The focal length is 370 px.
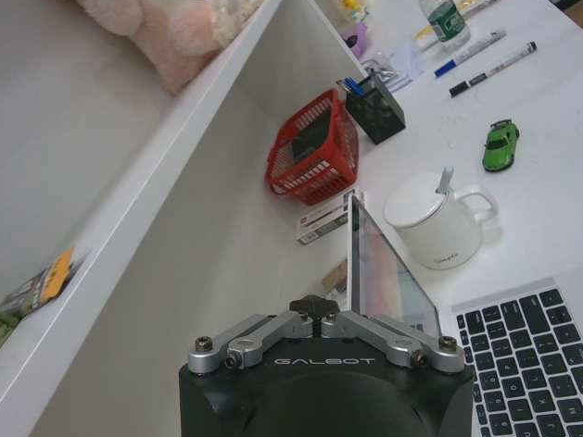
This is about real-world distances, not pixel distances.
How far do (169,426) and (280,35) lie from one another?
2.359 ft

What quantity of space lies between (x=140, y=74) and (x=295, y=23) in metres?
0.323

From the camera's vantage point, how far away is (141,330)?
45.0 cm

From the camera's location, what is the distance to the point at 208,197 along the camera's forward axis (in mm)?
638

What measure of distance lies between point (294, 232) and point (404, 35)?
0.637 meters

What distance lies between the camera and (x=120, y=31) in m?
0.521

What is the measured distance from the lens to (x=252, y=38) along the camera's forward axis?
1.449 ft

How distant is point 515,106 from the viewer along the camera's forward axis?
54.0cm

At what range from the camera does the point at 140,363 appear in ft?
1.421

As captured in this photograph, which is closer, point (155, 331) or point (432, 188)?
point (432, 188)

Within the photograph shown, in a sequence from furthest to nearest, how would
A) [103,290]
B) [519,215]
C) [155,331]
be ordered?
[155,331] > [519,215] > [103,290]

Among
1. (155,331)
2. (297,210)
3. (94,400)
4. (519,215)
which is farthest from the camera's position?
(297,210)

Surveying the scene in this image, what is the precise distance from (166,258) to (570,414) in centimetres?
47.4

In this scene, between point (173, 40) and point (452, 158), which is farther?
point (452, 158)

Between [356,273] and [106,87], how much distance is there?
51.7 cm

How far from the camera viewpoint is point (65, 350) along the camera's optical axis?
173 millimetres

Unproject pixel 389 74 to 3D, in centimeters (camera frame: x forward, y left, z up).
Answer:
(85.7, -23.1, 33.8)

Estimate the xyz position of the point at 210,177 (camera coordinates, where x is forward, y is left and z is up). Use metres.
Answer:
(0.667, 0.146, 0.075)

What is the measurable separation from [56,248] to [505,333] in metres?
0.487

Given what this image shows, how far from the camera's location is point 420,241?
1.390ft

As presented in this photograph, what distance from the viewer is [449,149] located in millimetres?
581

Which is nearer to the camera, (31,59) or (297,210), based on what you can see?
(31,59)

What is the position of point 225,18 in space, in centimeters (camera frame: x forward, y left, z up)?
(50.2, 9.0, 27.5)
